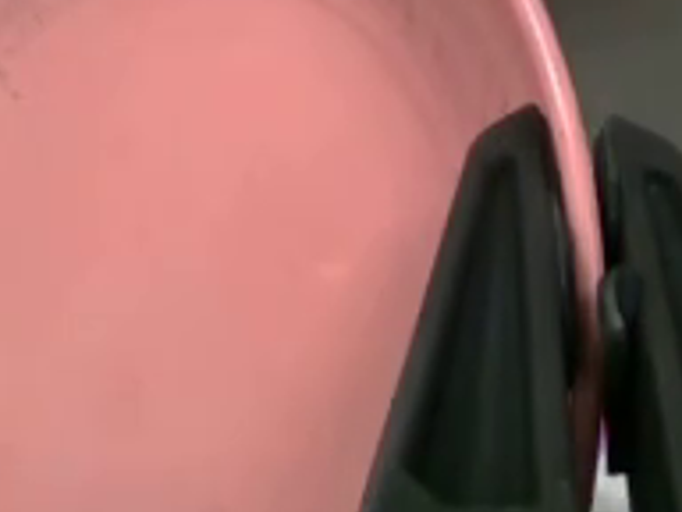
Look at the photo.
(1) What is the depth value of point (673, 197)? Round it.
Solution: Approximately 0.10 m
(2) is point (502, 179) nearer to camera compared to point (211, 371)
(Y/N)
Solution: Y
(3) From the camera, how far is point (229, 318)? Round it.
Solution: Approximately 0.16 m
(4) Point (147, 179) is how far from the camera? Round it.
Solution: Approximately 0.17 m
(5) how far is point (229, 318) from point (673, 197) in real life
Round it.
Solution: Approximately 0.08 m
